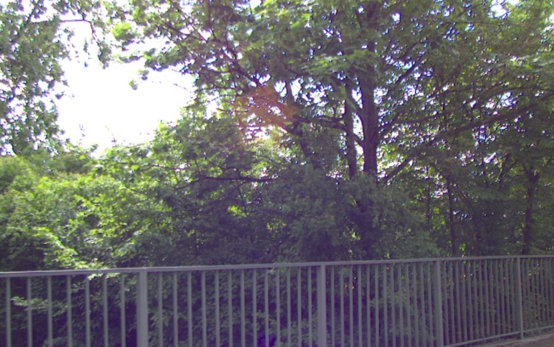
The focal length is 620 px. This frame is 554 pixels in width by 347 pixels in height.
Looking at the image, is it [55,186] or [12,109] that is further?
[12,109]

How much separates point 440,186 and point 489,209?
1.64 metres

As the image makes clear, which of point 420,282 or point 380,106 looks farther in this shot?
point 380,106

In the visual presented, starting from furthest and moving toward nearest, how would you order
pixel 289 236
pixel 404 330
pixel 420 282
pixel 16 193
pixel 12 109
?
pixel 12 109
pixel 16 193
pixel 289 236
pixel 420 282
pixel 404 330

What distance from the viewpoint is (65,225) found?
10856 mm

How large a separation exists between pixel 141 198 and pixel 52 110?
10305 millimetres

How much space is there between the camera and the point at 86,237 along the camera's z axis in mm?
10766

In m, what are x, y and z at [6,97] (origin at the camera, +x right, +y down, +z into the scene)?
(-8.26, -2.22, 18.86)

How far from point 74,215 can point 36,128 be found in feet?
25.4

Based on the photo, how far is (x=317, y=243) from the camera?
8968 millimetres

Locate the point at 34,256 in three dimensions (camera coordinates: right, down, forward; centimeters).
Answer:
(-442, 144, 1101)

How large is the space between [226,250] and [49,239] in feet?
9.11

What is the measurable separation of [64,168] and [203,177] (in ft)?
18.7

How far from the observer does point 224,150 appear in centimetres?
910

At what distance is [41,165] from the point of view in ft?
44.5

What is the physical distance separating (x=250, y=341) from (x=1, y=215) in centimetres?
530

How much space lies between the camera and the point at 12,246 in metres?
11.1

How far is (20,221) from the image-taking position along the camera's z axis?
36.6ft

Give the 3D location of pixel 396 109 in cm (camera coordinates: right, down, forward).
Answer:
(190, -97, 1028)

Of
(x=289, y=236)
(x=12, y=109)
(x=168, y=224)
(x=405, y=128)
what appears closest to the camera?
(x=289, y=236)

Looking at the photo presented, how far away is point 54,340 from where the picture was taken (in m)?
10.2

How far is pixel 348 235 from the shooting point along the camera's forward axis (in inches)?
318

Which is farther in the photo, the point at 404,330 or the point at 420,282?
the point at 420,282
